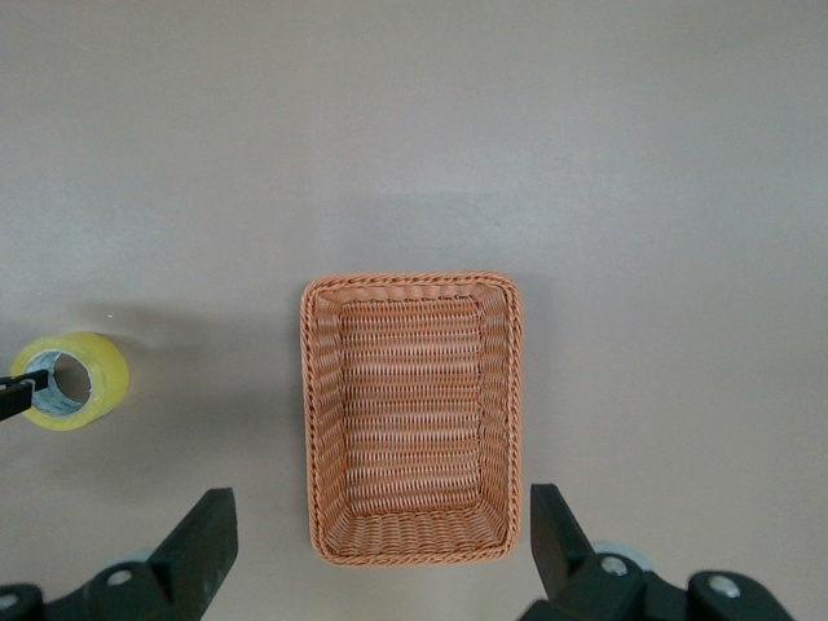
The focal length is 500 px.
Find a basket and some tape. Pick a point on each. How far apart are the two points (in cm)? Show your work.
Basket: pixel (412, 355), depth ≈ 61.8 cm
Tape: pixel (58, 413), depth ≈ 58.4 cm
Difference in the image plane ≈ 42.1 cm
Depth difference = 61.8 - 58.4 = 3.4 cm
Straight-line distance = √(difference in the image plane² + depth difference²) = √(42.1² + 3.4²) = 42.2 cm
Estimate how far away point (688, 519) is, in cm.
64.9
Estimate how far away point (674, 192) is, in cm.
60.6
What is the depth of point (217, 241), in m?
0.60
